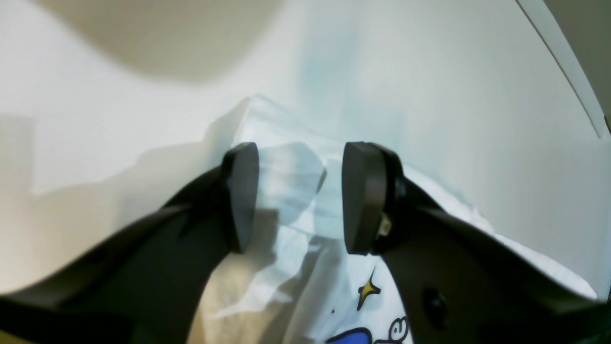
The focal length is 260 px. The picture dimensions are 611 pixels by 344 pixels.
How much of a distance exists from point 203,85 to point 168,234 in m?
0.105

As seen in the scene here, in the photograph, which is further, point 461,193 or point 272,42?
point 461,193

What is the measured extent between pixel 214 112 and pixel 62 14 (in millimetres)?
78

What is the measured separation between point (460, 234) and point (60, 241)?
157 mm

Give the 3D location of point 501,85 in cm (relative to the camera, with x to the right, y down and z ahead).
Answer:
(22.5, -10.5, 30.2)

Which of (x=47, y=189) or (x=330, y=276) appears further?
(x=330, y=276)

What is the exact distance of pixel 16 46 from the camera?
10.9cm

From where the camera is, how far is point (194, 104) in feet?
0.467

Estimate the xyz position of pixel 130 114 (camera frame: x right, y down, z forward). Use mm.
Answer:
(-89, -30, 128)

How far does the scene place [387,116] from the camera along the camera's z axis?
8.33 inches

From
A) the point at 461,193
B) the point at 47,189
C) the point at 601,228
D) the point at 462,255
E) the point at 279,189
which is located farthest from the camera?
the point at 601,228

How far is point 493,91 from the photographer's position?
29.2cm

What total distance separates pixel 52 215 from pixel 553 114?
0.541 m

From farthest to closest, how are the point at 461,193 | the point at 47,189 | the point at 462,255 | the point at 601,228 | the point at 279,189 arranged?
the point at 601,228 → the point at 461,193 → the point at 279,189 → the point at 47,189 → the point at 462,255

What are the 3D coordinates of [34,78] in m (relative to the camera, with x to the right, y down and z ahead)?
(-0.121, -0.042, 0.111)

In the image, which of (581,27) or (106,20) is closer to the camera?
(106,20)

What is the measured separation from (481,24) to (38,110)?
0.381 meters

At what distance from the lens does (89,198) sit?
0.119 meters

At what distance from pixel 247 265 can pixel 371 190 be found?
10.0 centimetres

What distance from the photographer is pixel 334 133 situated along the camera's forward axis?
0.186m

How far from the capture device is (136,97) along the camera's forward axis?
13.0cm

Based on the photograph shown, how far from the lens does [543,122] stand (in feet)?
1.152

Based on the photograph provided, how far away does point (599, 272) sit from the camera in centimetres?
43.9
